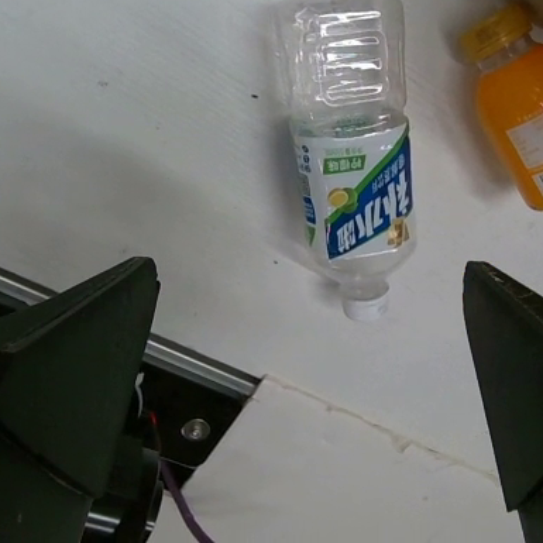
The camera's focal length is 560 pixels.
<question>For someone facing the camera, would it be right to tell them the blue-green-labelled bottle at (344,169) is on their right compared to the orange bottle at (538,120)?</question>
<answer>yes</answer>
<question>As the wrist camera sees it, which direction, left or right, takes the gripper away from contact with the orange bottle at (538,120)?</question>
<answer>left</answer>
